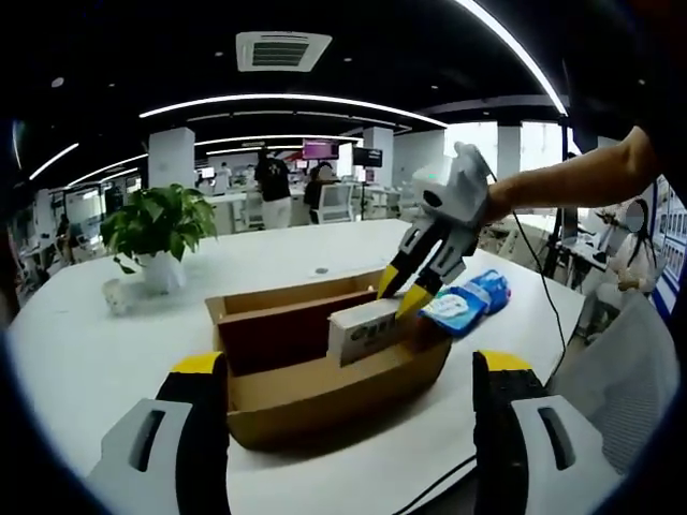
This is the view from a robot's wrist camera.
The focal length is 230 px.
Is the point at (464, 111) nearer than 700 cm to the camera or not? yep
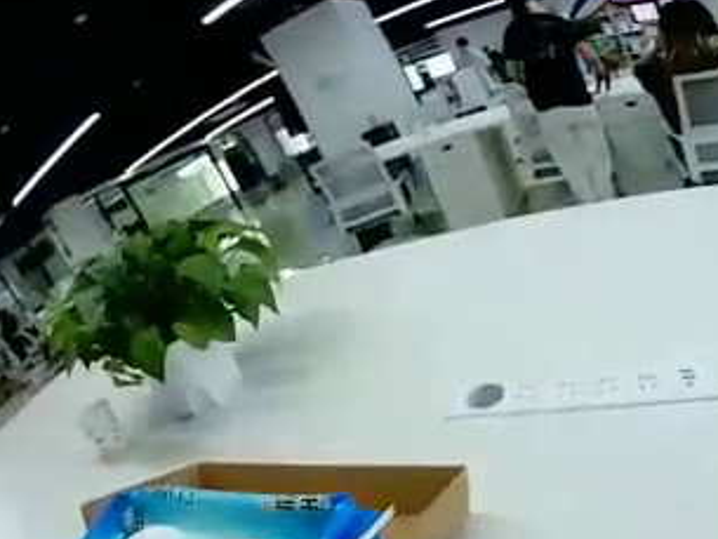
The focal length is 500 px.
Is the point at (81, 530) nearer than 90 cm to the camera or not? yep
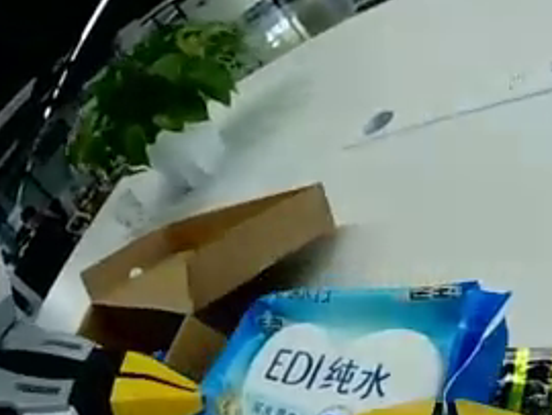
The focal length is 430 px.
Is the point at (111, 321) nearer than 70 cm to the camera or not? yep
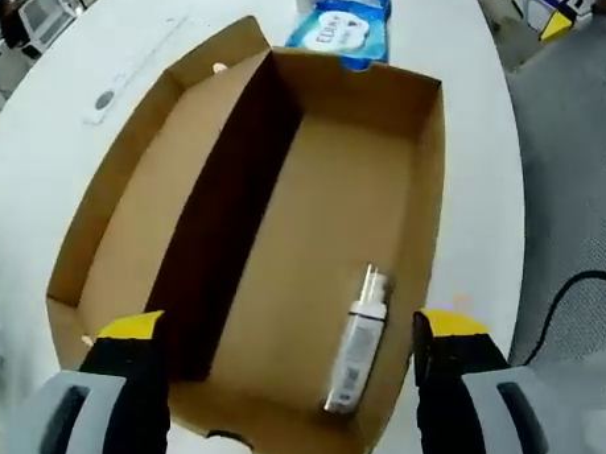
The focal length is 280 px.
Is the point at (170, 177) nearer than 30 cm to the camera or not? yep
